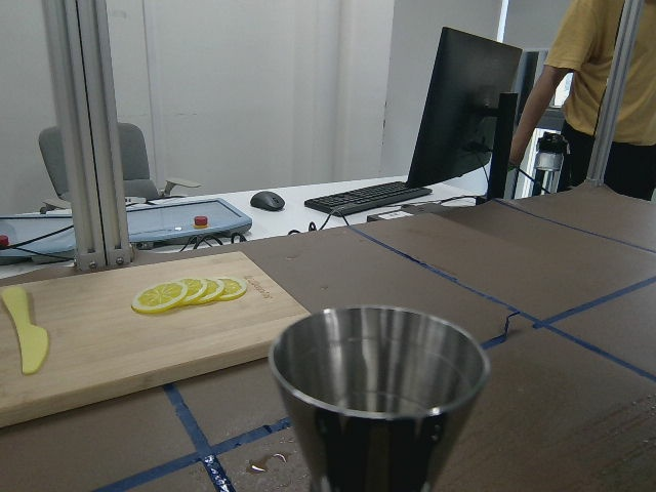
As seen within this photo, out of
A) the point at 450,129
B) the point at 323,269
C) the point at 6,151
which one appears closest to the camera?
the point at 323,269

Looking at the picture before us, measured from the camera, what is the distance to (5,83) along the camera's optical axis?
203.8cm

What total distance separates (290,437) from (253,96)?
8.387 feet

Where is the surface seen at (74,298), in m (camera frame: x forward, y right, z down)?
(0.512, -0.273, 0.054)

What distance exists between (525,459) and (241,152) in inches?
101.40

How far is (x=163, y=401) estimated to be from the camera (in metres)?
0.391

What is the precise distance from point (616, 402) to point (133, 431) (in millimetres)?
403

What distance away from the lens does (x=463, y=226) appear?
897 mm

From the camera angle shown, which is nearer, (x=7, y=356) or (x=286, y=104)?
(x=7, y=356)

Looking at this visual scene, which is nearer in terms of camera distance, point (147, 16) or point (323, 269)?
point (323, 269)

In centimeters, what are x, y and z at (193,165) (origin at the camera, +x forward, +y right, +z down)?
(260.9, -74.1, -45.6)

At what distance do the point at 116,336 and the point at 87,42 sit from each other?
33.6 centimetres

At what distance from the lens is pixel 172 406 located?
0.384m

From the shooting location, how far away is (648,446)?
36.6 cm

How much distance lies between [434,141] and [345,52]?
180.1 centimetres

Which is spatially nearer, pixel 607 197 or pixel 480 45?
pixel 480 45

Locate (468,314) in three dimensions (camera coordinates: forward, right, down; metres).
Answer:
(0.563, 0.166, 0.077)

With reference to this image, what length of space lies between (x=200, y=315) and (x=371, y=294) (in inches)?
8.45

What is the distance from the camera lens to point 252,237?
1.079 meters

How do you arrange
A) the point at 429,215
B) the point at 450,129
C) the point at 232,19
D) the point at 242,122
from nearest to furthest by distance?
the point at 429,215 → the point at 450,129 → the point at 232,19 → the point at 242,122

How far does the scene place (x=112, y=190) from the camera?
600 millimetres

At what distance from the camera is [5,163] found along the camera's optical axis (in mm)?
2130

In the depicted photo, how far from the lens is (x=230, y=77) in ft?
8.447
